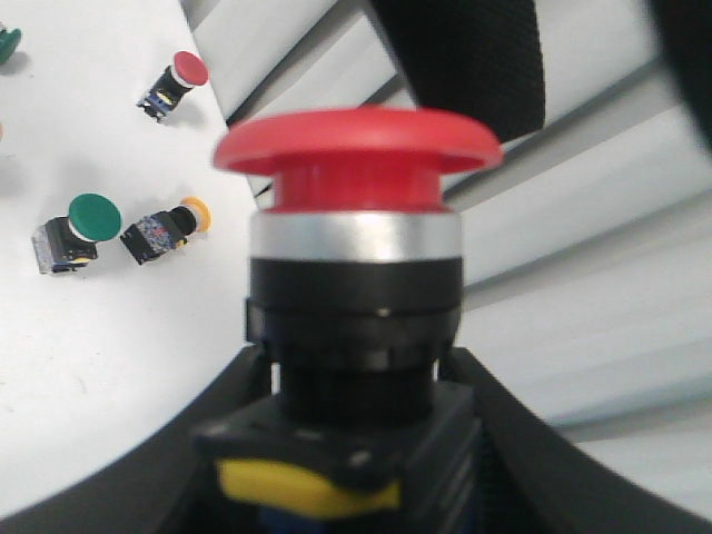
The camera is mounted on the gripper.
What's the range from the camera to the point at (596, 482)? Measure in metres.
approx. 0.068 metres
Can you tell if the point at (426, 53) is more than 0.2 metres away from the camera?
no
Work out how far the point at (403, 365) is from the point at (426, 53). Measure in metres.
approx. 0.059 metres
How far does the point at (129, 457) lie from the point of view of this shot? Measure in metres.
approx. 0.073 metres
Compute the depth of the point at (434, 300) in camera coordinates. Measure in metres.
approx. 0.080 metres
Range to the point at (405, 404)? Measure in metres.
approx. 0.079 metres
Give an estimate of the distance between the point at (434, 300) and the point at (405, 404). Measure in metres.
approx. 0.015 metres
